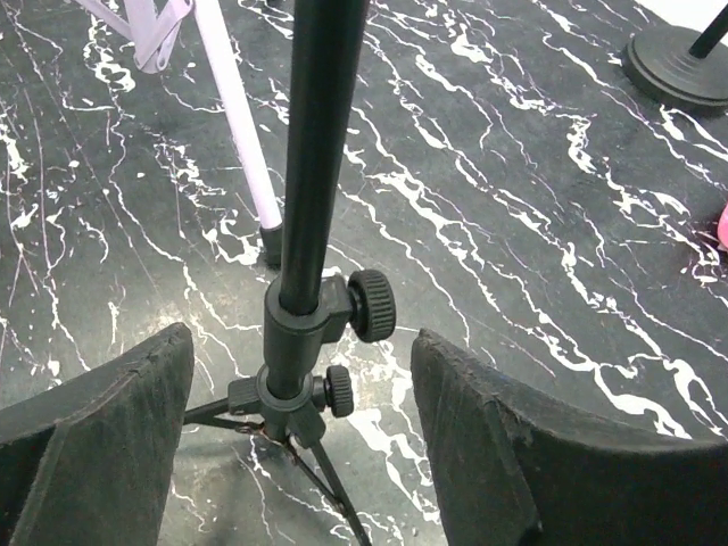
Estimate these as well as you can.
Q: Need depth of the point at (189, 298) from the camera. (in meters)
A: 0.295 m
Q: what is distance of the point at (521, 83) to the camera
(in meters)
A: 0.463 m
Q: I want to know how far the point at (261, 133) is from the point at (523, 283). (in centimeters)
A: 22.2 cm
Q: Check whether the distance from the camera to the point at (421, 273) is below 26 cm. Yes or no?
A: no
